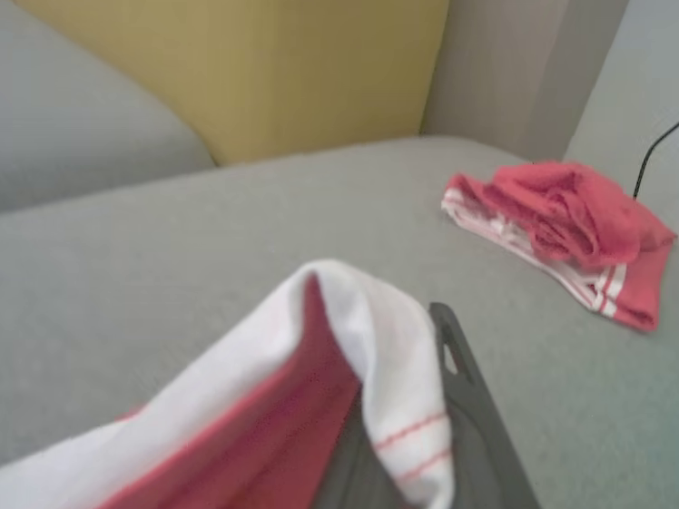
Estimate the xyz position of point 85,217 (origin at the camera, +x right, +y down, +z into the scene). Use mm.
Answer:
(-158, -23, 310)

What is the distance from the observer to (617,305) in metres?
0.280

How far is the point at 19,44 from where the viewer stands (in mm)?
633

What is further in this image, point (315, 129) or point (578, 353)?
point (315, 129)

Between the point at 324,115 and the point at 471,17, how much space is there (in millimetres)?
275

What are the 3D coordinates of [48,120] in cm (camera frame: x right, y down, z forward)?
(-28.0, -13.0, 48.5)

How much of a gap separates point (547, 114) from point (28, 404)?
2.348 feet

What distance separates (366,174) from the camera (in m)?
0.416

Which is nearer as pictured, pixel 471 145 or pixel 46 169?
pixel 46 169

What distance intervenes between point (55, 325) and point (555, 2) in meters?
0.640

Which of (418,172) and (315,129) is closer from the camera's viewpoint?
(418,172)

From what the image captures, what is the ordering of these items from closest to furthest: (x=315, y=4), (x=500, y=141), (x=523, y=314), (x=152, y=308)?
(x=152, y=308)
(x=523, y=314)
(x=315, y=4)
(x=500, y=141)

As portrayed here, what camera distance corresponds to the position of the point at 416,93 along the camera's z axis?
0.671 metres

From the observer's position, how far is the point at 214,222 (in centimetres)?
31.2

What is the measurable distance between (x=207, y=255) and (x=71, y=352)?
90 mm

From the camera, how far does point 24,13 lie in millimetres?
841

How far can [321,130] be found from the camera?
1.920 ft

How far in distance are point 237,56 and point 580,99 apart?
58.1 cm

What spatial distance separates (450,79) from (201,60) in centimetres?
35.5

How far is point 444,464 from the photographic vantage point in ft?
0.205

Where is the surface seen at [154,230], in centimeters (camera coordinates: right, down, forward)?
(-11.2, -1.5, 29.8)

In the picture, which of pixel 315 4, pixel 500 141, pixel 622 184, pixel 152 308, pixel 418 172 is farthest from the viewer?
pixel 622 184

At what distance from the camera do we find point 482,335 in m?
0.244
